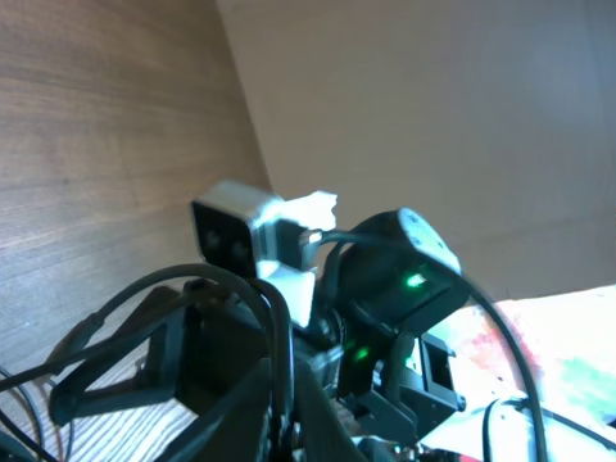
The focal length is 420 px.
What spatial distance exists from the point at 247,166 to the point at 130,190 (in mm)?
370

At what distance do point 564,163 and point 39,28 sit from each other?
862 millimetres

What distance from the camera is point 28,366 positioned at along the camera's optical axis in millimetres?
316

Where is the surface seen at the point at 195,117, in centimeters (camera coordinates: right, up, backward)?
(-18.3, 18.5, -66.8)

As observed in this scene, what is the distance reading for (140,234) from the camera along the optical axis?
0.479 metres

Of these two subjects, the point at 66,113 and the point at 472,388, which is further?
the point at 66,113

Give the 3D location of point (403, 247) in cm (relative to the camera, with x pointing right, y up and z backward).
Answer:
(5.3, -0.9, -23.7)

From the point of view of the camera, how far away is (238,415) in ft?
0.216

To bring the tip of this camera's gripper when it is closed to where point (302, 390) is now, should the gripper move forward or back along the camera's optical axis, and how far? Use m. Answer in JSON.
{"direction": "back", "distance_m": 0.019}

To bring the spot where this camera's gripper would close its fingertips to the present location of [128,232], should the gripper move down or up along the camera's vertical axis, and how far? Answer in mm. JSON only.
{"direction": "up", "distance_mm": 32}

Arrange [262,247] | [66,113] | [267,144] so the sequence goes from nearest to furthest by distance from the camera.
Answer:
[262,247], [66,113], [267,144]

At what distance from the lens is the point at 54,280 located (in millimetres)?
355

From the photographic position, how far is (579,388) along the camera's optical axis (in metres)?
2.245

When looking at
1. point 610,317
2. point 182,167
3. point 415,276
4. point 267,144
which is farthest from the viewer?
point 610,317

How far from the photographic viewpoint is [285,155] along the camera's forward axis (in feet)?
3.008

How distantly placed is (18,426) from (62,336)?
7.5 cm

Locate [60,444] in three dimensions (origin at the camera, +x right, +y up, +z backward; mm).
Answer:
(-203, -175, -328)

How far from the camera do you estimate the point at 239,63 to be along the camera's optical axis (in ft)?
2.933

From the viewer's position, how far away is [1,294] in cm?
30.8

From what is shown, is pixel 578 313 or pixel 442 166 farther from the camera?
pixel 578 313

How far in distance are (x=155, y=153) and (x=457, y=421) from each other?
18.09 inches

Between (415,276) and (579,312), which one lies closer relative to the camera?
(415,276)

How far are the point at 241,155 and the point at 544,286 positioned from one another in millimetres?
667

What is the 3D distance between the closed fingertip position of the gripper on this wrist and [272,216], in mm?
98

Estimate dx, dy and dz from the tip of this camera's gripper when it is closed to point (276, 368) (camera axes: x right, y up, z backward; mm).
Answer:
(-1, 6, 10)

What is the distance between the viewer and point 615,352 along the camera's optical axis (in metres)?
2.176

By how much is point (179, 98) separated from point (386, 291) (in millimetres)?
516
